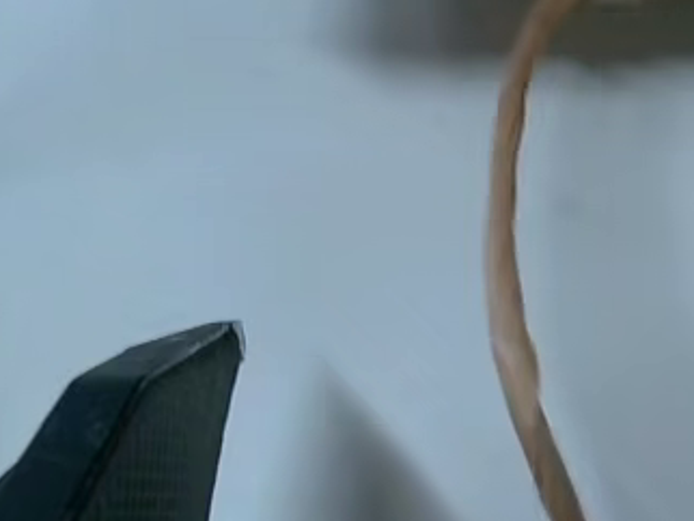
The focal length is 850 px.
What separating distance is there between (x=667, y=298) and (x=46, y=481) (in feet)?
0.26

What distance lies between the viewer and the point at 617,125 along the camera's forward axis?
0.13 m

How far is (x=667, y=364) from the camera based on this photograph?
10.6cm

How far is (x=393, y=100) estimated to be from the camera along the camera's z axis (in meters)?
0.15

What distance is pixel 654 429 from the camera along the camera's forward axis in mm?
102

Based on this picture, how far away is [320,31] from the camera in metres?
0.17

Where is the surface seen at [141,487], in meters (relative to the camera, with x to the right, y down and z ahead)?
(-0.017, 0.019, 0.074)

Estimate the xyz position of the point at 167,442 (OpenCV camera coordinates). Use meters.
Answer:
(-0.016, 0.017, 0.080)

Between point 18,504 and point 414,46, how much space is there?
0.359 feet

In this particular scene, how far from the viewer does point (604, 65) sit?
5.35 inches

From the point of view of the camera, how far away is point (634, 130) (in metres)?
0.13

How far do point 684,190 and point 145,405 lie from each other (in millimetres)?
84

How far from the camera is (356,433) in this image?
0.389 feet

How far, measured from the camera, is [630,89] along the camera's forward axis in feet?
0.44

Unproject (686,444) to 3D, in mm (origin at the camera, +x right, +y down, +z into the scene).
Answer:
(41, 23, 99)

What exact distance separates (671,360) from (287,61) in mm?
95
